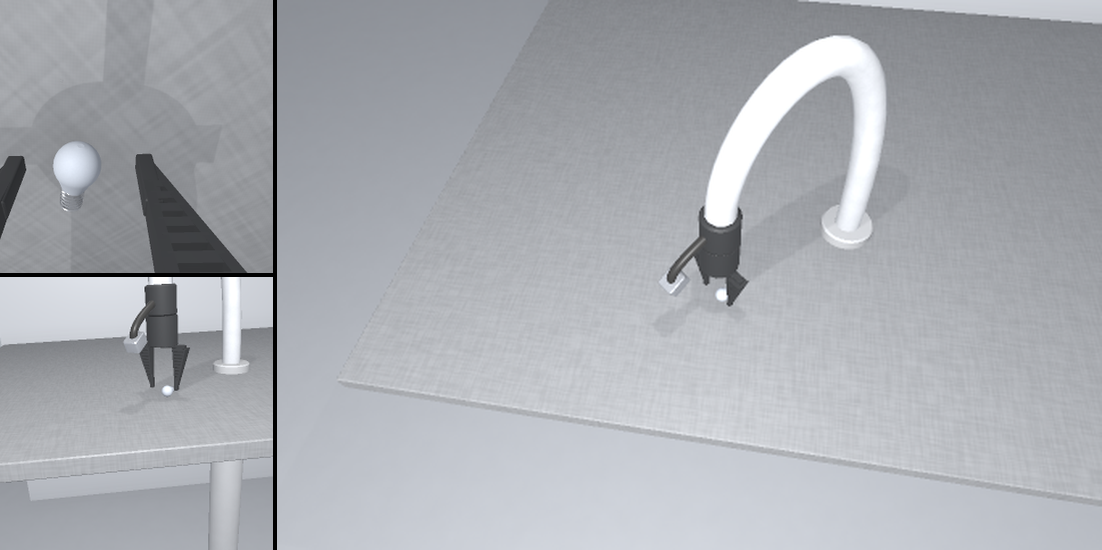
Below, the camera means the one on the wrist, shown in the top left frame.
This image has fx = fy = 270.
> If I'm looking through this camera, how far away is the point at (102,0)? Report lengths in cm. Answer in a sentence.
The camera is separated from the point at (102,0) by 9.8 centimetres.
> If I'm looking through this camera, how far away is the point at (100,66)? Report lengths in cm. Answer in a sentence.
The camera is separated from the point at (100,66) by 11.2 centimetres.
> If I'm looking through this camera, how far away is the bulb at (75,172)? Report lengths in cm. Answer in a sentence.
The camera is separated from the bulb at (75,172) by 11.4 centimetres.
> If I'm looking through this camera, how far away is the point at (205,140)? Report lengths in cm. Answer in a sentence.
The camera is separated from the point at (205,140) by 13.9 centimetres.
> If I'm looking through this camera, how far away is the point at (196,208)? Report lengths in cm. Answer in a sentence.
The camera is separated from the point at (196,208) by 16.6 centimetres.
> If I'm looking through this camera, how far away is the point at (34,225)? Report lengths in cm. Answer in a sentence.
The camera is separated from the point at (34,225) by 16.1 centimetres.
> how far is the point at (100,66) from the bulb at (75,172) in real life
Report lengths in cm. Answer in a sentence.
Taking depth into account, the bulb at (75,172) and the point at (100,66) are 4.7 centimetres apart.
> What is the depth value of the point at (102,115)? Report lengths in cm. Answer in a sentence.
In camera coordinates, the point at (102,115) has a depth of 12.5 centimetres.
